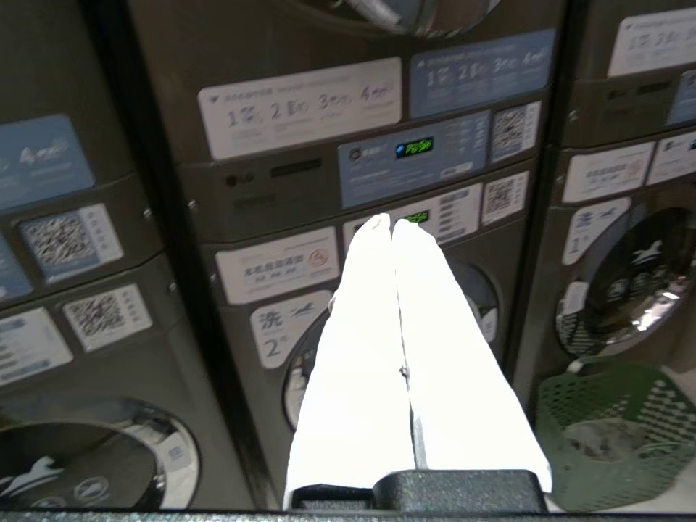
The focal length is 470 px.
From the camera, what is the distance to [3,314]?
0.641 m

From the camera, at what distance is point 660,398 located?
53.15 inches

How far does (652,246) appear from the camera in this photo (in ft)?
4.016

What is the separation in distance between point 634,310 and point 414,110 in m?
1.003

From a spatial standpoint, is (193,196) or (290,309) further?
(290,309)

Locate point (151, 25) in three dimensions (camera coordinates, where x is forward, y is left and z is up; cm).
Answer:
(55.7, 23.1, 27.7)

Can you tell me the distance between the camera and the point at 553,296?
1167 mm

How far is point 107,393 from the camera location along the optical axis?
0.791 meters

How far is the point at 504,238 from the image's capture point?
1.010 m

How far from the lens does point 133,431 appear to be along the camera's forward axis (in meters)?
0.863

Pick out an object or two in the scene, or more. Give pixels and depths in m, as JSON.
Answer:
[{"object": "basket", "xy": [622, 428], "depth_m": 1.438}]

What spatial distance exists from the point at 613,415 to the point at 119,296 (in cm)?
144.4

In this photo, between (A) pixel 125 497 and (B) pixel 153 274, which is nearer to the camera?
(B) pixel 153 274

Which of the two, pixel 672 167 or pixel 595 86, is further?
pixel 672 167

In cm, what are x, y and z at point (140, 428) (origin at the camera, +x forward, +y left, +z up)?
(86.2, 38.0, -30.5)

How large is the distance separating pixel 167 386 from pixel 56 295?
0.870 ft

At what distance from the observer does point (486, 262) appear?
3.357ft

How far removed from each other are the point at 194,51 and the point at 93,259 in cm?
31.6
